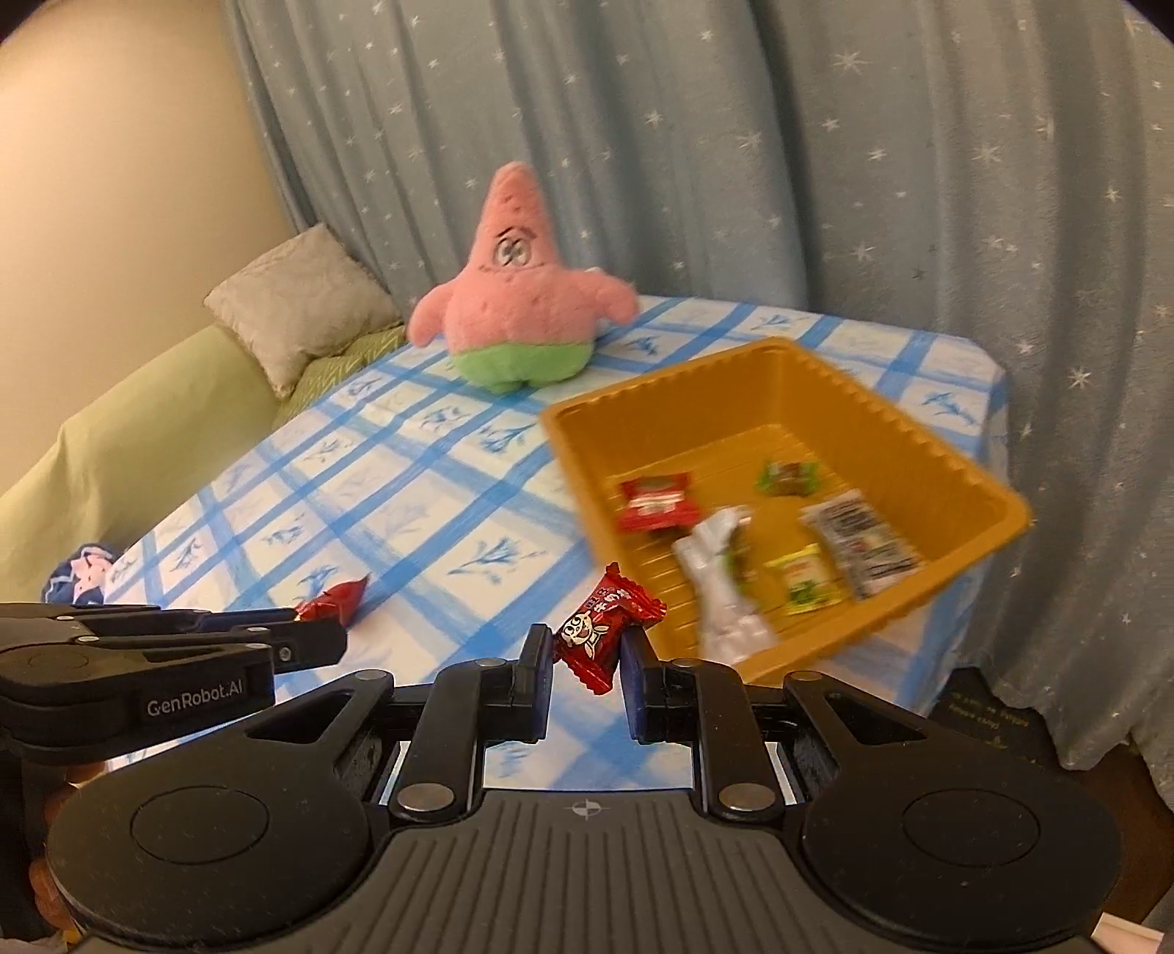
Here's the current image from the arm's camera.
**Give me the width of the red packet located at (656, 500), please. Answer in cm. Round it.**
Approximately 4 cm.

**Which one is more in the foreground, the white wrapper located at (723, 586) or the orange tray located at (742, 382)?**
The white wrapper.

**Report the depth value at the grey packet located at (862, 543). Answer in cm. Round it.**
Approximately 28 cm.

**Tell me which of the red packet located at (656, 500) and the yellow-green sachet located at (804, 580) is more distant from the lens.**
The red packet.

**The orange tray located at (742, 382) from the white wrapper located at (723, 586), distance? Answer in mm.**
Approximately 201 mm.

